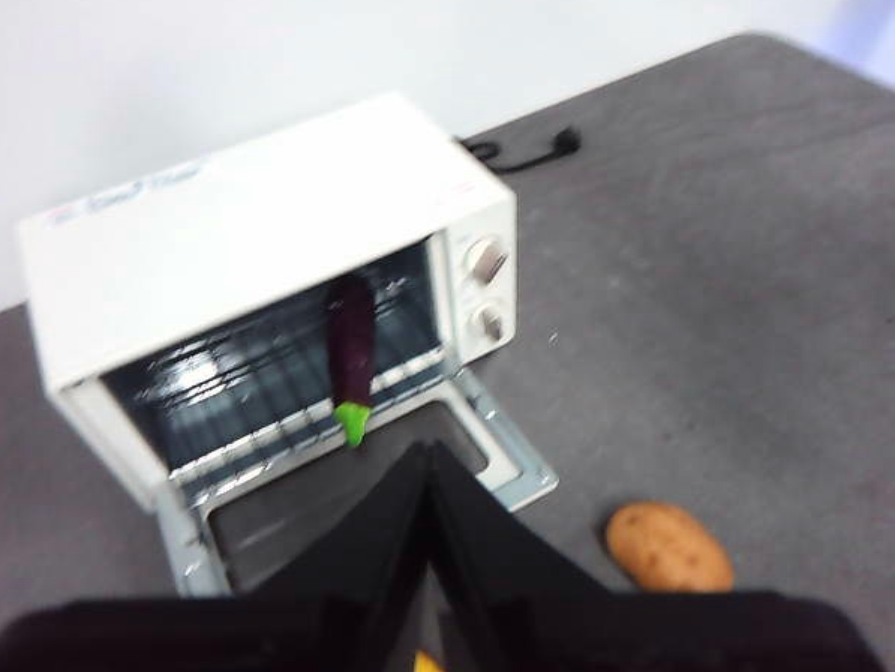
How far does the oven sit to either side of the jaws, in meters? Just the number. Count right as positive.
-0.131

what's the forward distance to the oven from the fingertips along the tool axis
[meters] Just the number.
0.415

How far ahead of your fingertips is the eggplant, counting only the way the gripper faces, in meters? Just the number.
0.421

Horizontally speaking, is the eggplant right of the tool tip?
no

